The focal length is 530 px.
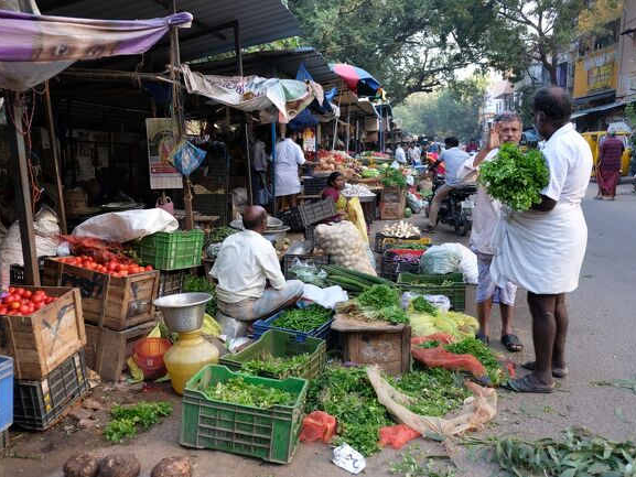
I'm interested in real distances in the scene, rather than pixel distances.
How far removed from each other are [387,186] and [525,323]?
816 cm

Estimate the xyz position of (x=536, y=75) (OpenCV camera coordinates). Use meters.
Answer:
(20.75, -15.51, 50.34)

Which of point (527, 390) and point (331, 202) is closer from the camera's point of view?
point (527, 390)

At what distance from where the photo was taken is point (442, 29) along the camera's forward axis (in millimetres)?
29166

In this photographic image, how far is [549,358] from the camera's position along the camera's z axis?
422cm

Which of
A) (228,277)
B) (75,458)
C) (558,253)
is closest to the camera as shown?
(75,458)

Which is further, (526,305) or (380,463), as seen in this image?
(526,305)

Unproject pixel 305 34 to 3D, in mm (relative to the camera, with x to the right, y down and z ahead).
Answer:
(-528, -8878, 23079)

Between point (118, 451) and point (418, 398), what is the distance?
7.18 ft

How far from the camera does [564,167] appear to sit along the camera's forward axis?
390 centimetres

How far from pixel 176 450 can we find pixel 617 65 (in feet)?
106

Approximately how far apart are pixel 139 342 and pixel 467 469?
2.95 m

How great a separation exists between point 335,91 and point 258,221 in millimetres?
8378

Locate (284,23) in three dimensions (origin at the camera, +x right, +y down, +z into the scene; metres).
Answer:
(-0.54, -3.52, 8.69)

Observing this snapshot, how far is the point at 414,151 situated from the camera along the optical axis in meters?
32.0

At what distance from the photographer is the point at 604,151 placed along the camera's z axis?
15.7m

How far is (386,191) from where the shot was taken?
46.0 feet

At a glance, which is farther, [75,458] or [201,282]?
[201,282]

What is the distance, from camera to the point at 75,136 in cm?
1210

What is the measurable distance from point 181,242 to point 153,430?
235 centimetres

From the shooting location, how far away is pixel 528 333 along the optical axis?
18.8 feet

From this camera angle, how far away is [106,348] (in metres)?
4.67

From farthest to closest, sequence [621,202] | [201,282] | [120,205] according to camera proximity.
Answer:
[621,202] > [120,205] > [201,282]
